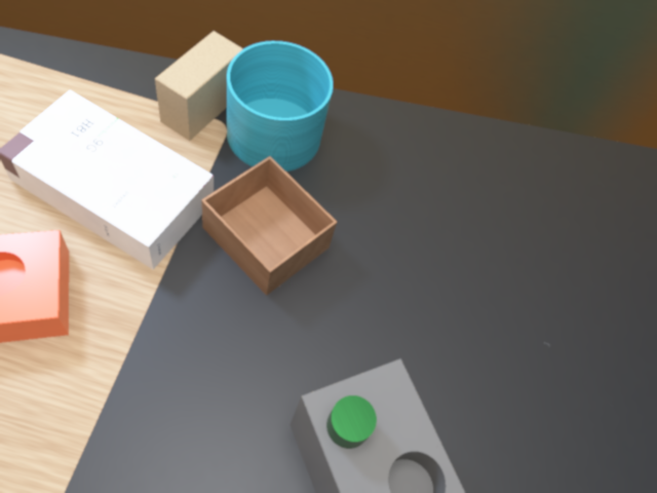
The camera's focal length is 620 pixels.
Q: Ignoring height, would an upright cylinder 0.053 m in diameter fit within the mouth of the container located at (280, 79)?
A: yep
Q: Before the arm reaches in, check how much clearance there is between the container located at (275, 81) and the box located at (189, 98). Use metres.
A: 0.007 m
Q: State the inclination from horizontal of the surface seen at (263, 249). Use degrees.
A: 0 degrees
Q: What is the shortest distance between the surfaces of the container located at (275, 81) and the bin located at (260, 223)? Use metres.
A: 0.013 m
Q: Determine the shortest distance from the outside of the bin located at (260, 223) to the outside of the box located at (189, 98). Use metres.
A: 0.069 m
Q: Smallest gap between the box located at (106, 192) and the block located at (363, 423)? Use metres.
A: 0.144 m
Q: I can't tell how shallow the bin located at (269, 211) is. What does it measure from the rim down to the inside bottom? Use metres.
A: 0.036 m
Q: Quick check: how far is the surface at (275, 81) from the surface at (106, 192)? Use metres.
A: 0.171 m
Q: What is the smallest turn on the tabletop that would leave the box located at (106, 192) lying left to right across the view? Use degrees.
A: 31 degrees
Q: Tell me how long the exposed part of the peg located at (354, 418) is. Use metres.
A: 0.017 m
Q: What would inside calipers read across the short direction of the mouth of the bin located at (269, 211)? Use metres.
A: 0.059 m
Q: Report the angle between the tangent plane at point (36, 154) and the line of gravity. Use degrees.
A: 90 degrees
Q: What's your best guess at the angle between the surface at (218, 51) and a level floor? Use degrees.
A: 0 degrees
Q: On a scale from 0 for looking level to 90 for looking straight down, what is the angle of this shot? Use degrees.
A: 59 degrees
